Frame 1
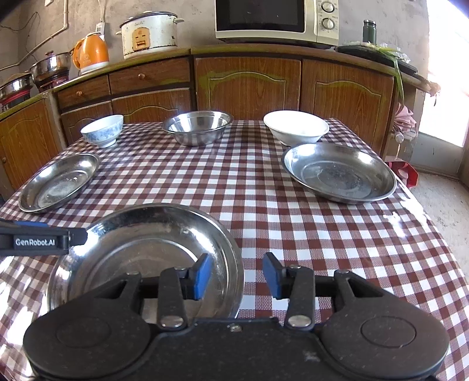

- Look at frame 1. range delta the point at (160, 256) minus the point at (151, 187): -11.7 centimetres.
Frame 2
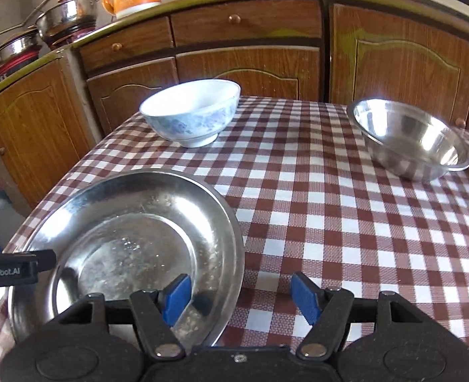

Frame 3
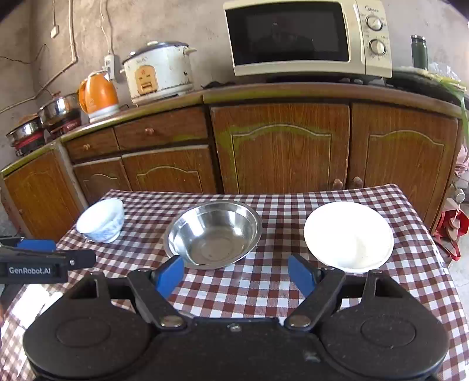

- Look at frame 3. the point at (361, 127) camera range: 46.3 centimetres.
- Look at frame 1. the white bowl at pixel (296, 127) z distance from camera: 51.1 centimetres.
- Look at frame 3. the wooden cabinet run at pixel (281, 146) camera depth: 55.9 centimetres.
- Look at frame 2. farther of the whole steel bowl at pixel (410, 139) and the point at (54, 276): The whole steel bowl at pixel (410, 139).
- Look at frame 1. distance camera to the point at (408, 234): 23.9 centimetres.
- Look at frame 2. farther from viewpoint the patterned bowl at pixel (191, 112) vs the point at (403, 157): The patterned bowl at pixel (191, 112).
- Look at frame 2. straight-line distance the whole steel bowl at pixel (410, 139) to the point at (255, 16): 43.2 centimetres.
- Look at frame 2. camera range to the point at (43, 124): 69.0 centimetres.
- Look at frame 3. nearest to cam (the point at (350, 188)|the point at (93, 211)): The point at (93, 211).
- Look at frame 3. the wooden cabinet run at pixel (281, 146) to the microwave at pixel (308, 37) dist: 32.5 centimetres.
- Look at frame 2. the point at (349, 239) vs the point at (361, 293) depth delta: 3.7 centimetres.
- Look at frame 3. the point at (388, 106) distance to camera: 40.7 centimetres.
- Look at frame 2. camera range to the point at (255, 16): 47.3 centimetres.
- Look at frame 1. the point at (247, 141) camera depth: 49.1 centimetres.
